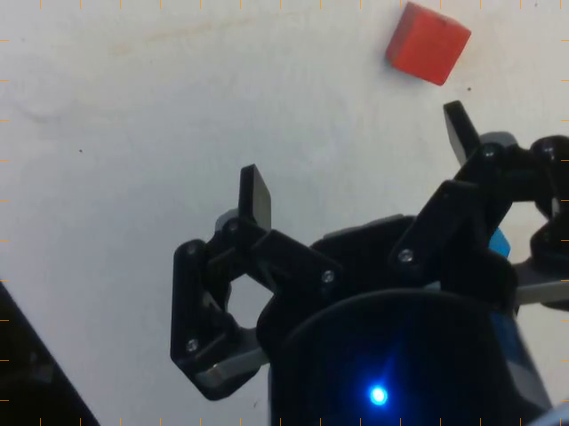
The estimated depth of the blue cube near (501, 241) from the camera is 551 mm.
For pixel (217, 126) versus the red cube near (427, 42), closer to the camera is the red cube near (427, 42).
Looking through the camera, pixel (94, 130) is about 547 mm away.
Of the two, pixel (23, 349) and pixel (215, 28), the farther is pixel (23, 349).
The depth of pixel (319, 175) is 564 mm.
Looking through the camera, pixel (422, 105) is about 524 mm away.
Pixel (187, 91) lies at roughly 523 mm from the camera.
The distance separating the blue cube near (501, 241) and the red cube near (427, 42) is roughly 222 mm.
